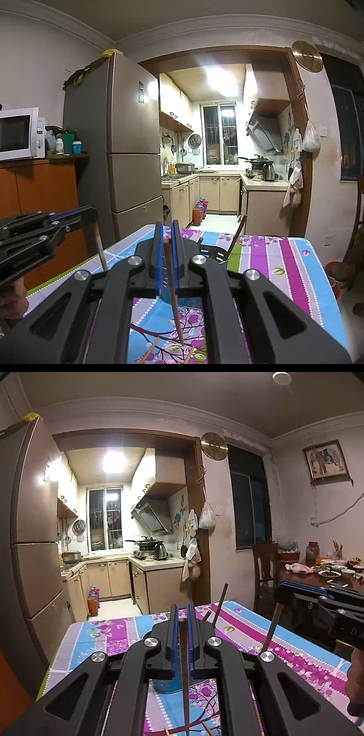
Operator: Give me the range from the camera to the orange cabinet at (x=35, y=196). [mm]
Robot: 642 millimeters.
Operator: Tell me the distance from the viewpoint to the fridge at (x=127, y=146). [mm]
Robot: 1024 millimeters.
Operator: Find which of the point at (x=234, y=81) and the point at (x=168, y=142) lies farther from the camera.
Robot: The point at (x=168, y=142).
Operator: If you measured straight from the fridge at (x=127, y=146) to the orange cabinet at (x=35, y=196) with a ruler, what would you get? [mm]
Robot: 637 millimeters.
